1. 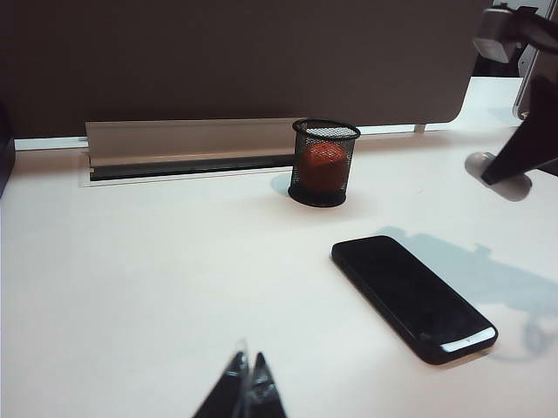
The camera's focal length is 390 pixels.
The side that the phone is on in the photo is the right.
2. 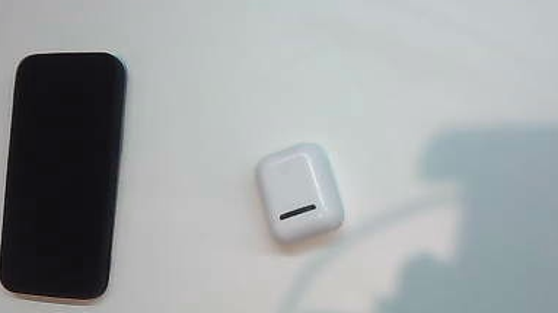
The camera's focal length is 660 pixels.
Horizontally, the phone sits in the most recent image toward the left.
